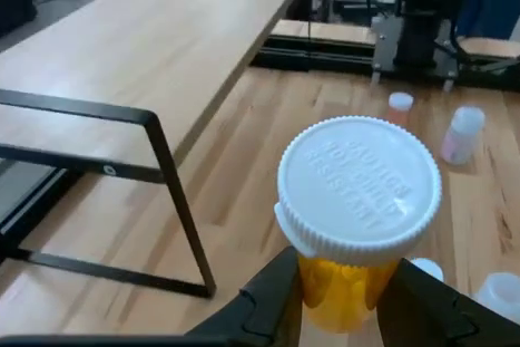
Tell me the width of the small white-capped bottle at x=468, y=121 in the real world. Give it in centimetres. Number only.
3.2
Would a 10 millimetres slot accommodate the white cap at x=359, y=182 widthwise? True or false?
false
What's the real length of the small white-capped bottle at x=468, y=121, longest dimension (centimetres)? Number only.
6.5
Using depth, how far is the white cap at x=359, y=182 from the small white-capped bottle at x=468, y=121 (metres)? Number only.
0.366
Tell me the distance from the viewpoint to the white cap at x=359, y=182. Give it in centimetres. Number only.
6.3
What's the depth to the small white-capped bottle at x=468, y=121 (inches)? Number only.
15.1
